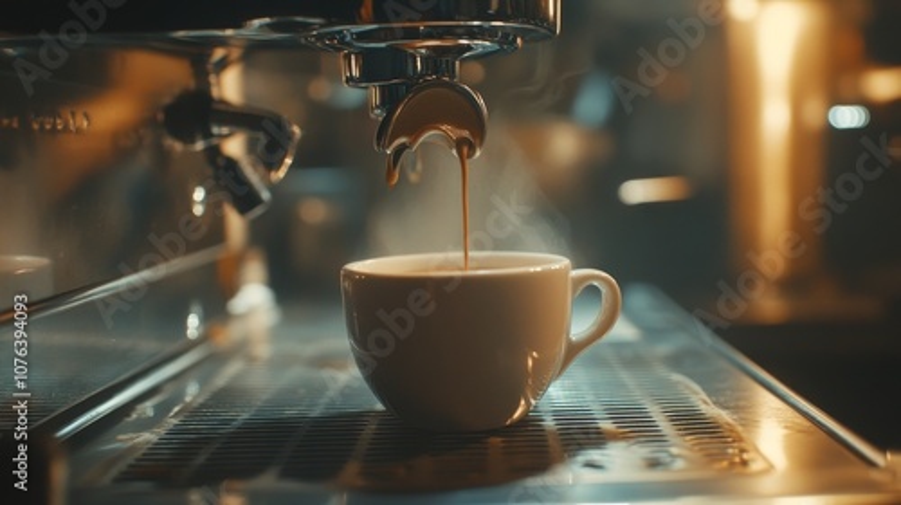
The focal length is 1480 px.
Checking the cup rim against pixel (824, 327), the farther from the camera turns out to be pixel (824, 327).
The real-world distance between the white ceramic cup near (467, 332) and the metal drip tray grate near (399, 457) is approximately 47 mm.
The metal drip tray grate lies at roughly 476 mm from the camera.
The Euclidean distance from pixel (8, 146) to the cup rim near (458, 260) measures 166 mm.
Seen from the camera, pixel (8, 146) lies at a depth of 509 mm.
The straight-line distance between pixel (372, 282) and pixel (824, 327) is 343 mm.
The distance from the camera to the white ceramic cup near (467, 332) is 489 mm.
